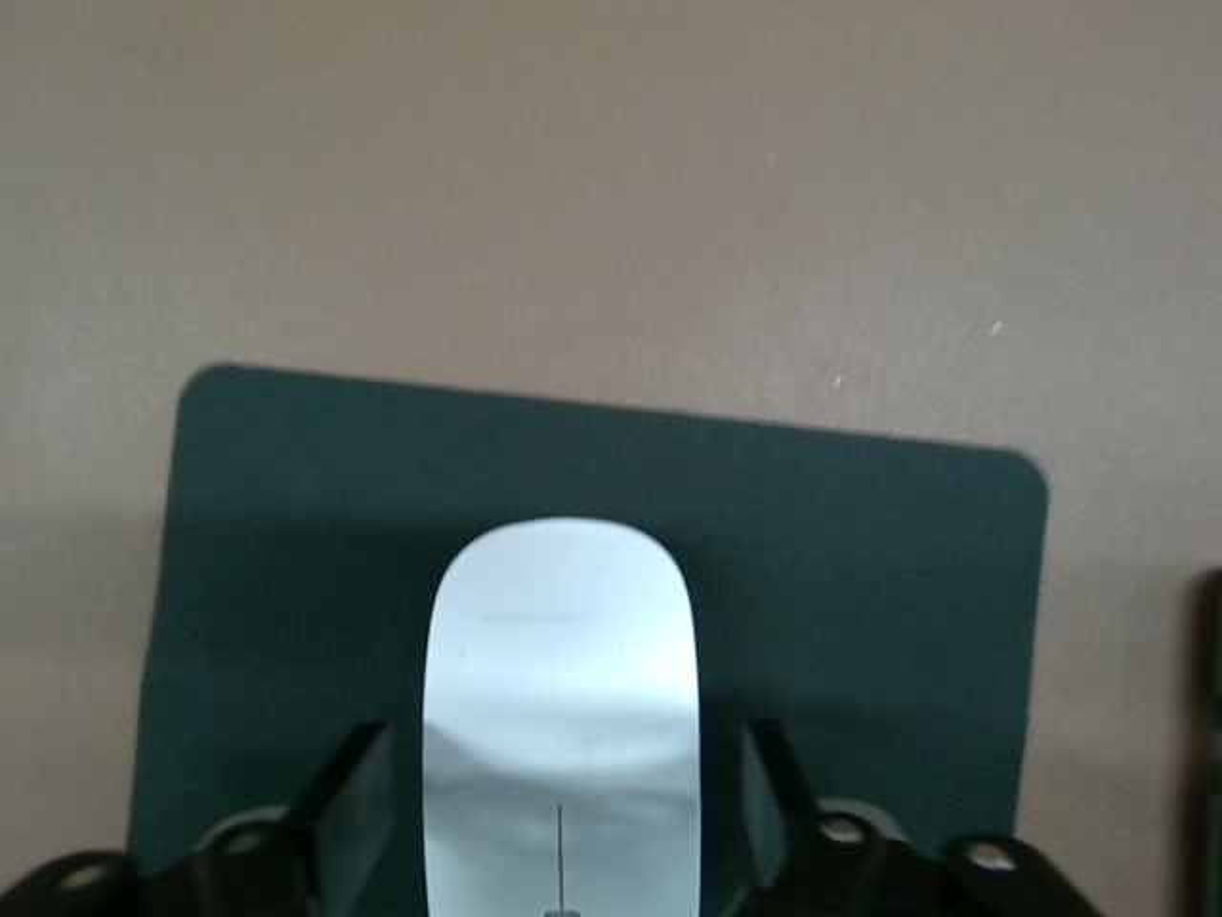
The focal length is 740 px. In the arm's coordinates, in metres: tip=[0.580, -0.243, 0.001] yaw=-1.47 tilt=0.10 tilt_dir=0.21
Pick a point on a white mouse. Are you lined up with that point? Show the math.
White mouse: at (558, 690)
Going straight down, the gripper lands at: (570, 746)
Offset right in the picture ≈ -0.001 m
Offset up in the picture ≈ 0.016 m
Picture right, in the arm's axes = (cos(yaw), sin(yaw)) = (cos(-1.47), sin(-1.47)) = (0.101, -0.995)
Picture up, in the arm's axes = (-sin(yaw), cos(yaw)) = (0.995, 0.101)
Move = offset right × picture right + offset up × picture up = -0.001 × (0.101, -0.995) + 0.016 × (0.995, 0.101) = (0.016, 0.003) m
Goal = tip + move = (0.580, -0.243) + (0.016, 0.003) = (0.596, -0.240) m
Distance to move = √(0.016² + 0.003²) = 0.016 m
Lined up (within 0.02 m)? 0.016 < 0.02, so yes
